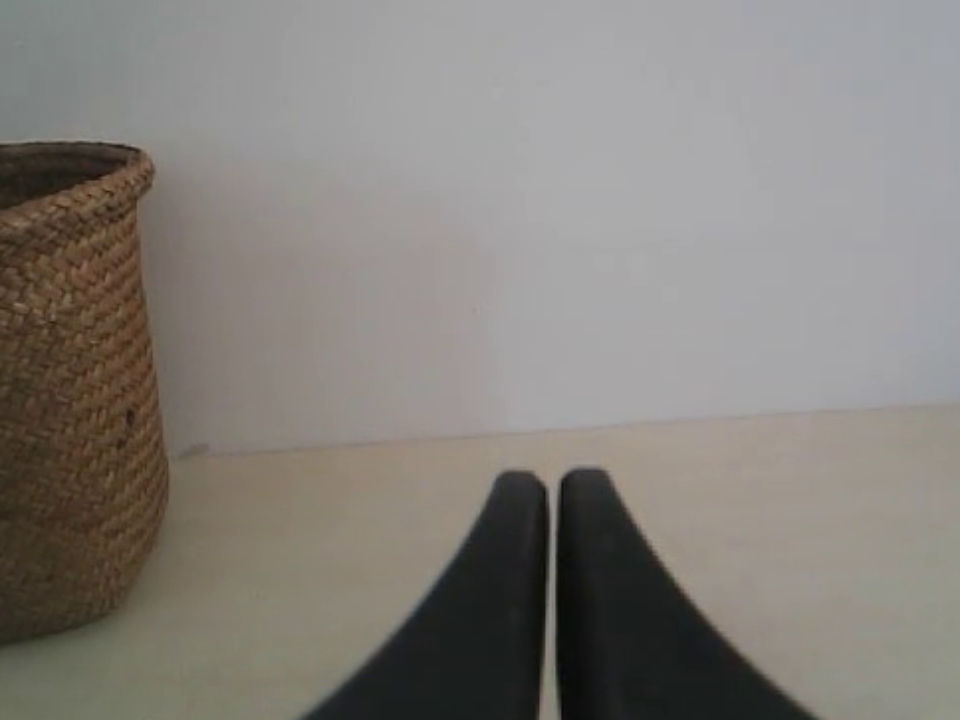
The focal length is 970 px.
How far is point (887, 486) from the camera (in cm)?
64.6
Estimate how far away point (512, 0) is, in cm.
61.0
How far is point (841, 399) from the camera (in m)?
0.740
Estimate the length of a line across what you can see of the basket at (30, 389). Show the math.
True size ≈ 28.6 cm
Opposite edges: (50, 143), (50, 633)
Size in pixels = 633 - 143 = 490 px
